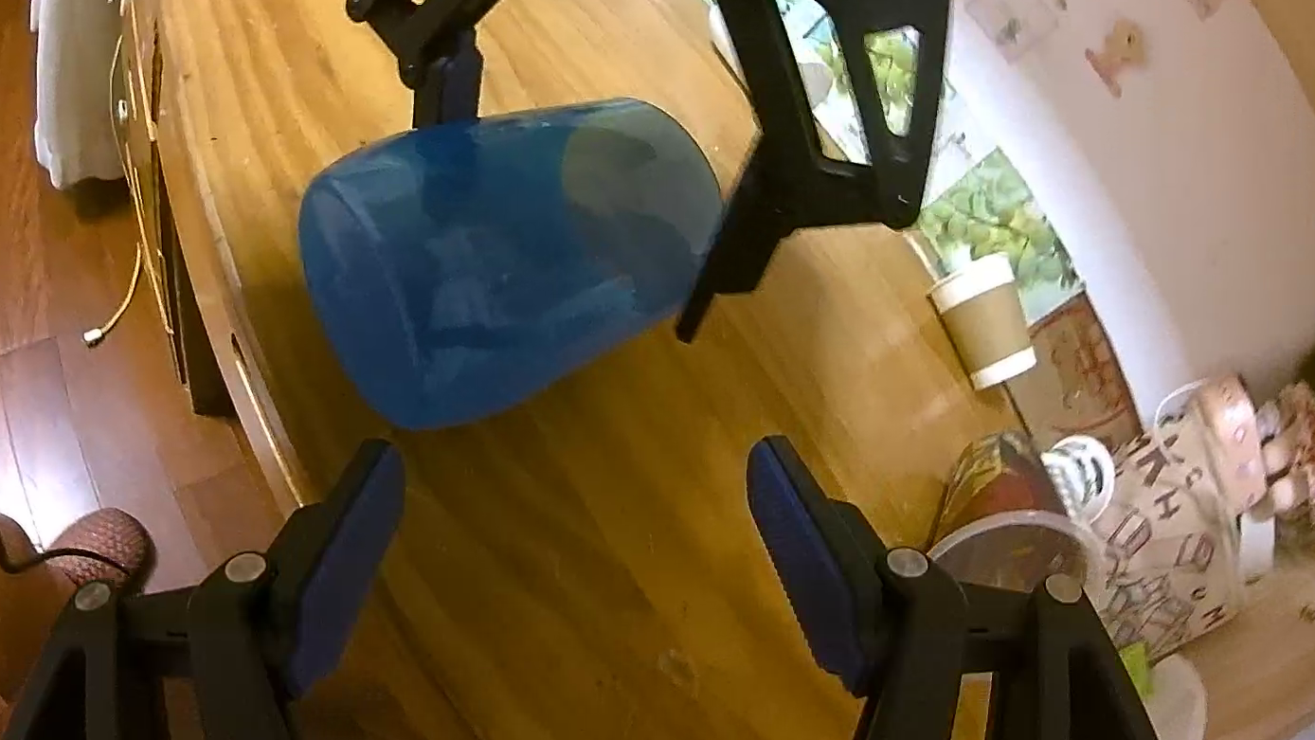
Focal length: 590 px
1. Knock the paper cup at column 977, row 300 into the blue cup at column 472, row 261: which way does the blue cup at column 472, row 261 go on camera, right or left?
left
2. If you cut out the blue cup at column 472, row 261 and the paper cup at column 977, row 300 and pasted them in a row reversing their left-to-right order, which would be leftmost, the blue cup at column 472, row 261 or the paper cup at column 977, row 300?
the paper cup
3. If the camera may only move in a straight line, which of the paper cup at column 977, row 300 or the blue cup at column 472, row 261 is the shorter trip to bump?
the blue cup
